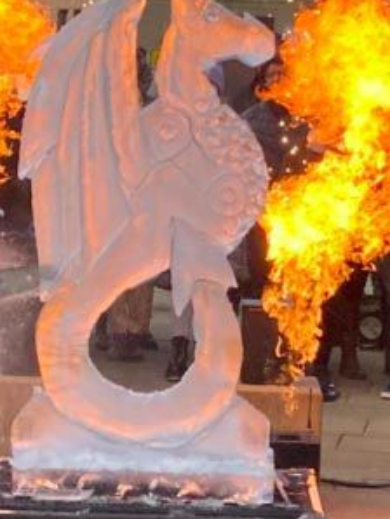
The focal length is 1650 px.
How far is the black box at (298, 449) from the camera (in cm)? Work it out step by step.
Edge pixels: (270, 445), (320, 445)
True size ≈ 21.6 cm
Apparent size = 320 − 270 = 50 px
Depth = focal length × true size ÷ apparent size = 1650 × 21.6 ÷ 50 = 712.8 cm
